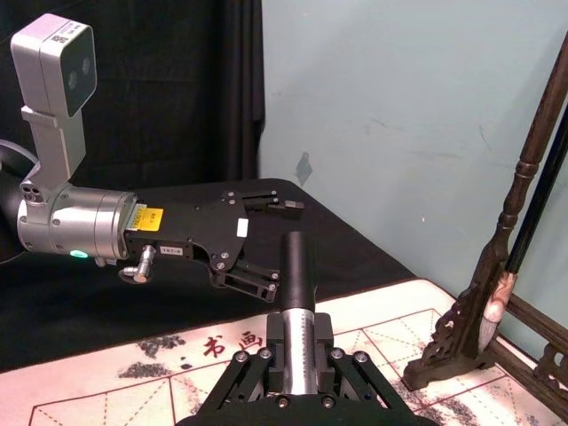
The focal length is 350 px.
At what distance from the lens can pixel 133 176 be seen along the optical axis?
0.83 metres

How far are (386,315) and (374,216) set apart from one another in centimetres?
19.8

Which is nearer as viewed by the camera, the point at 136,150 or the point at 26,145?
the point at 26,145

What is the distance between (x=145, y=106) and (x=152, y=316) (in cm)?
57.1

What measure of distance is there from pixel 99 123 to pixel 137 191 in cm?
17.2

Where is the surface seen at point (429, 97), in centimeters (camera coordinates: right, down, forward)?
(18.5, -14.5, 43.4)

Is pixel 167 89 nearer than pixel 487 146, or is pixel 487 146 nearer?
pixel 487 146

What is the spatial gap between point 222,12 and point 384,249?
66.0 cm

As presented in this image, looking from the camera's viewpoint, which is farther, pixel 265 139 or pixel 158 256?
pixel 265 139

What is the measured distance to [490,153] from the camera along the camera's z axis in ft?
1.22

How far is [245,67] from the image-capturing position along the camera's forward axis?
84.7 cm

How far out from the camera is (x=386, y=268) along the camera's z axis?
48.7cm

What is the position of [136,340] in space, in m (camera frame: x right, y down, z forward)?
(-0.144, 0.126, 0.342)

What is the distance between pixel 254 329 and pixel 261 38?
721 millimetres

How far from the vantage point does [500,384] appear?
0.32 meters

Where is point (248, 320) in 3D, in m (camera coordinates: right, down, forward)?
(-0.036, 0.116, 0.377)

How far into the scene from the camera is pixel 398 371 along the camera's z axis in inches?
12.80

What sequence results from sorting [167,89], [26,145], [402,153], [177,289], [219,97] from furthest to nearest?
[219,97]
[167,89]
[26,145]
[402,153]
[177,289]

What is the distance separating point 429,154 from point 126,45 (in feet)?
2.12

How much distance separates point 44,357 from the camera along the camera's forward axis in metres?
0.32

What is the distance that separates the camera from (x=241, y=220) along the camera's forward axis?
0.30 metres

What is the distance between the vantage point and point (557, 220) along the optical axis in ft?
1.05

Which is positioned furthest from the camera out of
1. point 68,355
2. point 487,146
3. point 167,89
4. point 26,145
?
point 167,89
